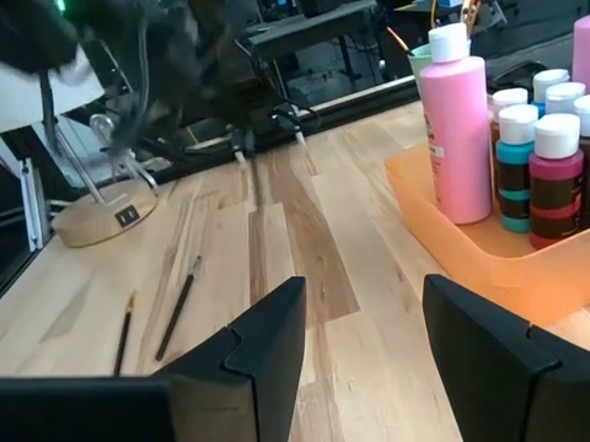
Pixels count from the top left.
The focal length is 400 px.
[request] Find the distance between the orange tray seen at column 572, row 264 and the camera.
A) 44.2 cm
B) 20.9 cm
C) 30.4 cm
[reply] B
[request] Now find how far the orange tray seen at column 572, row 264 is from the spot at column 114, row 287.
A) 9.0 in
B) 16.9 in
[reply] B
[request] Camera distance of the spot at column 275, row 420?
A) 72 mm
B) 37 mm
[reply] A
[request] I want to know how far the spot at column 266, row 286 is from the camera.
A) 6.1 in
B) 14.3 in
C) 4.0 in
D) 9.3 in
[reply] B
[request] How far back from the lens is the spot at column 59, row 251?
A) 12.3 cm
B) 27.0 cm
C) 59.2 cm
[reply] C
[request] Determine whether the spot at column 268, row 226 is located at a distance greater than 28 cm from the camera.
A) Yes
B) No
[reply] A
